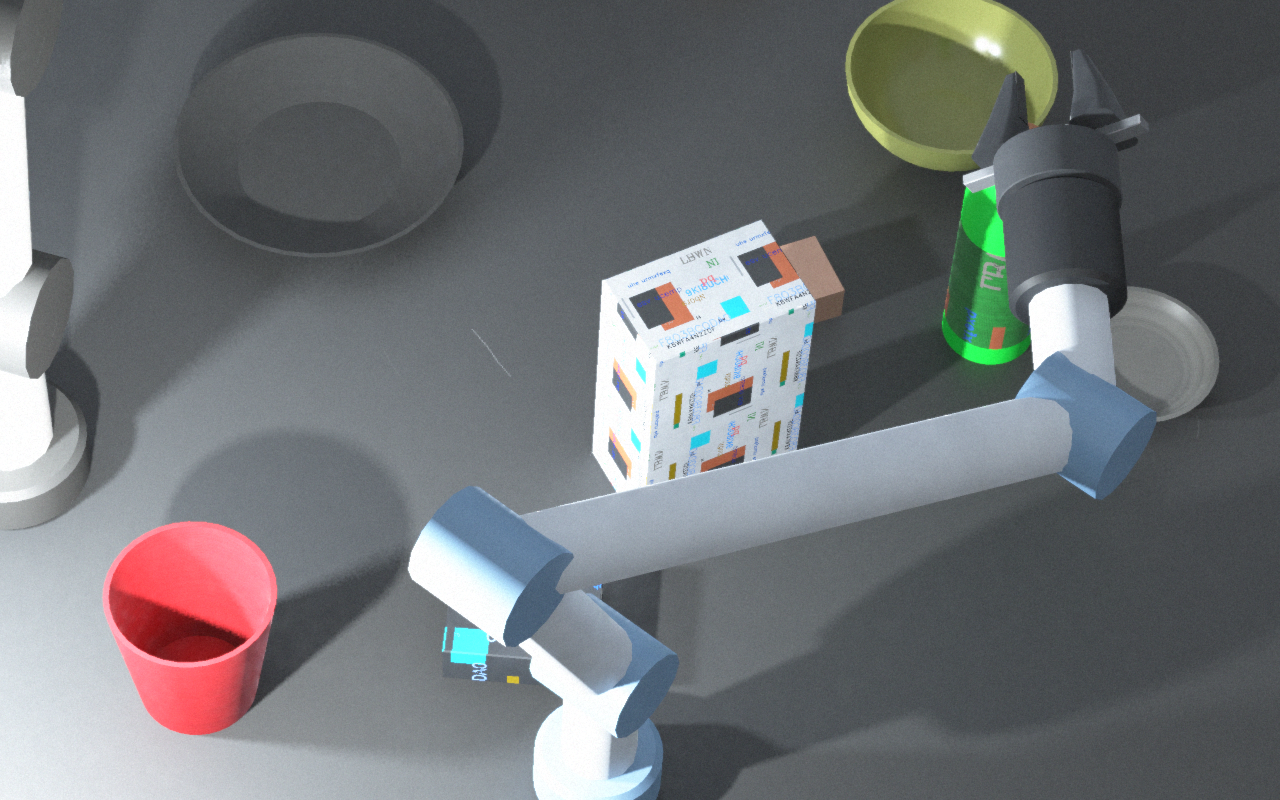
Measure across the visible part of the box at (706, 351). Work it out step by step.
Real span ≈ 12.7 cm
Endpoints: (597, 377), (812, 327)
Span in pixels = √((812 - 597)² + (377 - 327)²) = 221 px
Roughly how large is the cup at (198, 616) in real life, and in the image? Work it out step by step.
Real span ≈ 11.3 cm
Endpoints: (160, 527), (242, 716)
Span in pixels = √((242 - 160)² + (716 - 527)²) = 206 px
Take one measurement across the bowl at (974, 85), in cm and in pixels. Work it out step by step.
Real span ≈ 12.5 cm
Endpoints: (848, 85), (1057, 85)
Span in pixels = 1057 - 848 = 209 px
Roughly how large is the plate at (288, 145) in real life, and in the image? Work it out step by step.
Real span ≈ 17.2 cm
Endpoints: (173, 145), (463, 145)
Span in pixels = 463 - 173 = 290 px
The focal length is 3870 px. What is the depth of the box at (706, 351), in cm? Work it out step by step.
Depth = focal length · real span / span in pixels = 3870 · 12.7 / 221 = 222.4 cm
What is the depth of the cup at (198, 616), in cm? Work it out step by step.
Depth = focal length · real span / span in pixels = 3870 · 11.3 / 206 = 212.3 cm
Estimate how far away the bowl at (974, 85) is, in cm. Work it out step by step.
Depth = focal length · real span / span in pixels = 3870 · 12.5 / 209 = 231.5 cm
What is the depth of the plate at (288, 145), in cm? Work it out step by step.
Depth = focal length · real span / span in pixels = 3870 · 17.2 / 290 = 229.5 cm
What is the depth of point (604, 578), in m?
1.79
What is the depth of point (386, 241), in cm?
225.7
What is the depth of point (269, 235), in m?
2.27
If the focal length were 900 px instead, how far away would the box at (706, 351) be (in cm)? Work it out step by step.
Depth = focal length · real span / span in pixels = 900 · 12.7 / 221 = 51.7 cm
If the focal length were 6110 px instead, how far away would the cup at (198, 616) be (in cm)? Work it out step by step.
Depth = focal length · real span / span in pixels = 6110 · 11.3 / 206 = 335.2 cm
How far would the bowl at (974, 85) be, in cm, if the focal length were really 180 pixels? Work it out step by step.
Depth = focal length · real span / span in pixels = 180 · 12.5 / 209 = 10.8 cm
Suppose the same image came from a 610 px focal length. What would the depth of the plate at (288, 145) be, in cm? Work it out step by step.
Depth = focal length · real span / span in pixels = 610 · 17.2 / 290 = 36.2 cm
